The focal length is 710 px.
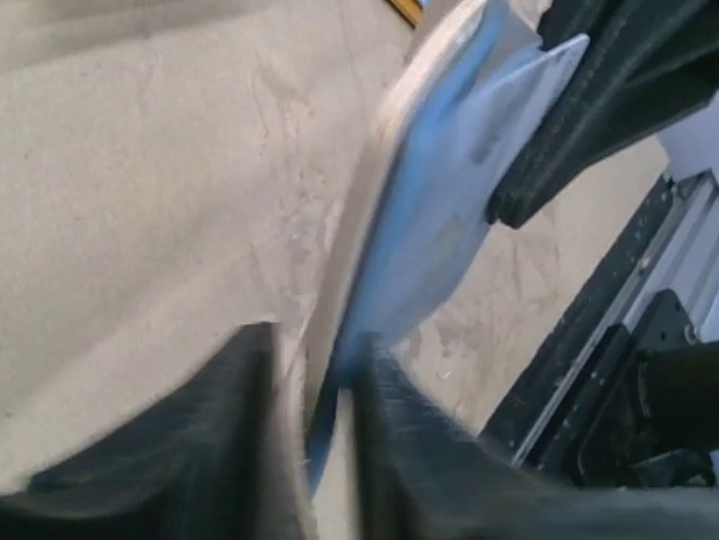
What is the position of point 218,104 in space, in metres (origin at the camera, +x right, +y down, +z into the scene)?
(-0.060, -0.071, 0.296)

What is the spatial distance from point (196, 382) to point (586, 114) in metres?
0.10

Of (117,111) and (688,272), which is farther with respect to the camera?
(688,272)

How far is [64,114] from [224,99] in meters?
0.07

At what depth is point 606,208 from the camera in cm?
51.1

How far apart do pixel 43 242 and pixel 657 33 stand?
192 millimetres

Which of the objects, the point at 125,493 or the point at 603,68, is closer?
the point at 125,493

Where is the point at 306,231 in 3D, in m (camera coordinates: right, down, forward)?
(-0.023, -0.017, 0.310)

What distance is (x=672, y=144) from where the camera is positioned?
648mm

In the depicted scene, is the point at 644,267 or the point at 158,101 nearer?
the point at 158,101

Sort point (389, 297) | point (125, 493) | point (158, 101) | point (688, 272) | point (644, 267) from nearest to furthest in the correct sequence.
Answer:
point (125, 493), point (389, 297), point (158, 101), point (644, 267), point (688, 272)

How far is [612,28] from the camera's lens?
149mm

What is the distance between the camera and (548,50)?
0.14 m

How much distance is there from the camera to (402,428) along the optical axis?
0.09 meters

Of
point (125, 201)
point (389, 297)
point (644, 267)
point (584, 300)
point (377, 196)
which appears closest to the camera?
point (377, 196)

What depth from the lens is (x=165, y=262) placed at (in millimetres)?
260

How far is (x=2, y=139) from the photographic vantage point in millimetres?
231

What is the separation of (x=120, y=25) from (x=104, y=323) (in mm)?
120

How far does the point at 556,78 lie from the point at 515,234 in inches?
11.00

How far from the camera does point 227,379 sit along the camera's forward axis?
110 mm

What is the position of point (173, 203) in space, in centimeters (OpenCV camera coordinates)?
(-7.1, -2.6, 26.9)

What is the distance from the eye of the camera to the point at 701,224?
0.61 m
